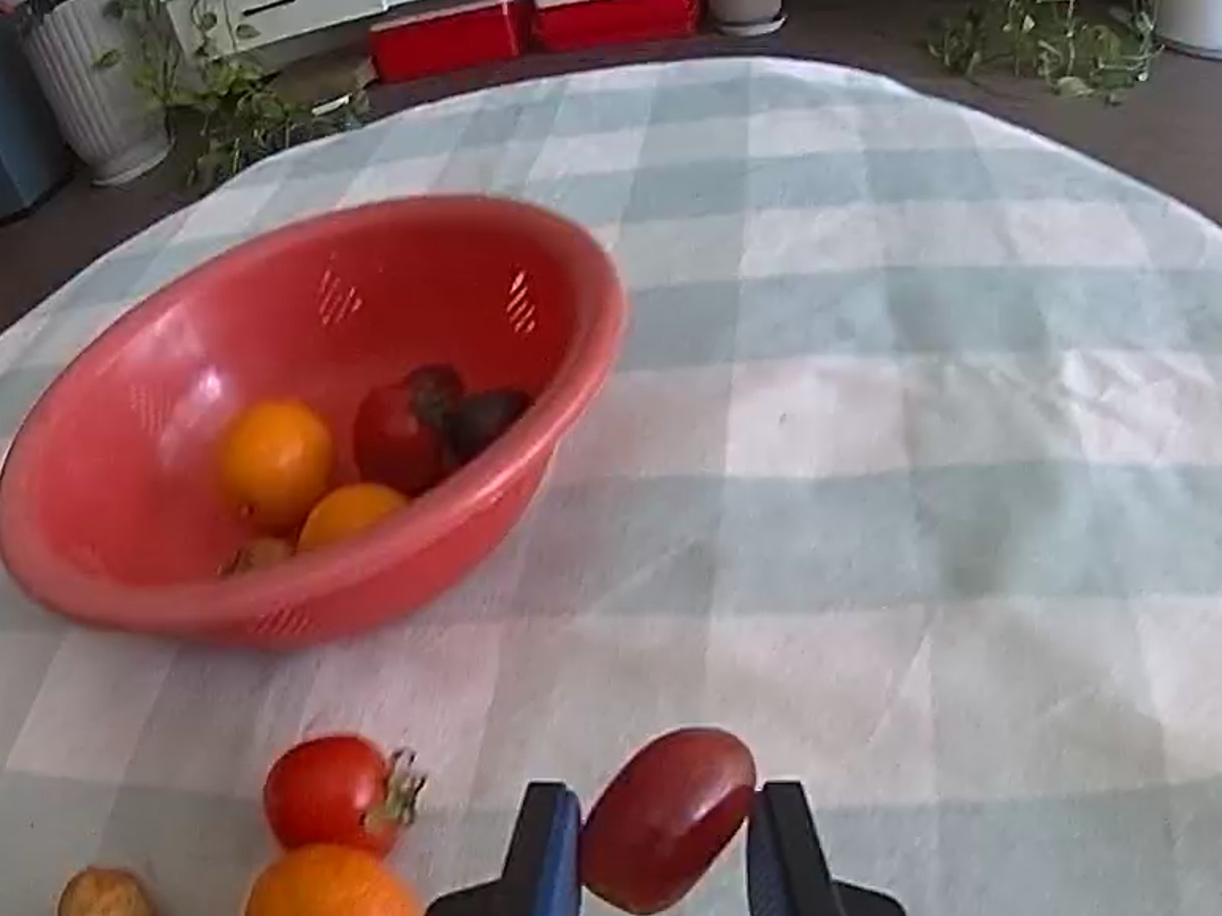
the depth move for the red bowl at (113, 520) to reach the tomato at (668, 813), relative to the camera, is closer
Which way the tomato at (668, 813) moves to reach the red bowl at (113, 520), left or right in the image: left.
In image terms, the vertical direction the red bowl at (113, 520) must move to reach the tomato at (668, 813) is down.
